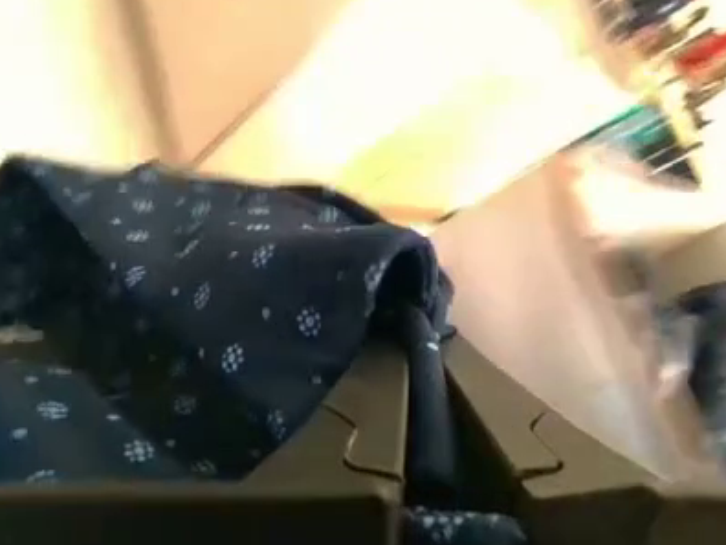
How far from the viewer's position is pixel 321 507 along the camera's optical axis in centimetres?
3.4

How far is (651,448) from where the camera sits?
0.223 m

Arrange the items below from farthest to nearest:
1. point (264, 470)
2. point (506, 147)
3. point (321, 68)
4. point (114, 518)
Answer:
point (506, 147), point (321, 68), point (264, 470), point (114, 518)

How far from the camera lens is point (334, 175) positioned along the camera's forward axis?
1.326 feet

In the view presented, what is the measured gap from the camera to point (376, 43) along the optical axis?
282 mm

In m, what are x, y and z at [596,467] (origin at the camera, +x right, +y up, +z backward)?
(0.023, -0.019, -0.059)

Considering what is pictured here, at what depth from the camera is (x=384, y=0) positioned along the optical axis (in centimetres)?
27.3

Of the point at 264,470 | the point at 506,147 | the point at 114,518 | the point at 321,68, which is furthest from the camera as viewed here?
the point at 506,147

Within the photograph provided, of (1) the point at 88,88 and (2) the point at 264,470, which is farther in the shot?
(1) the point at 88,88

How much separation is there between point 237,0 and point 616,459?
356 millimetres

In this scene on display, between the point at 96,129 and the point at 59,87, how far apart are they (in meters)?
0.028

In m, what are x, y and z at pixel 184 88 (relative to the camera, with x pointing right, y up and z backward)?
(-0.115, 0.118, -0.377)

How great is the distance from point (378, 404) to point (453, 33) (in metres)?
0.258

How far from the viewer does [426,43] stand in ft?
0.957

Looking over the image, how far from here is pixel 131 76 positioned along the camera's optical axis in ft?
1.150

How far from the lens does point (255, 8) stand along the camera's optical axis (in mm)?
338

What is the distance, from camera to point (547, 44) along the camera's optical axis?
0.317 meters

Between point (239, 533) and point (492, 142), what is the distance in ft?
1.355

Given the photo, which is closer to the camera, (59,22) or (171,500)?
(171,500)

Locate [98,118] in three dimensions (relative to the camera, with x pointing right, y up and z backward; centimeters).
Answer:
(-14.5, 8.4, -32.1)

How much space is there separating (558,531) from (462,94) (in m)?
0.323

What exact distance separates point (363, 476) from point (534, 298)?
0.219 m
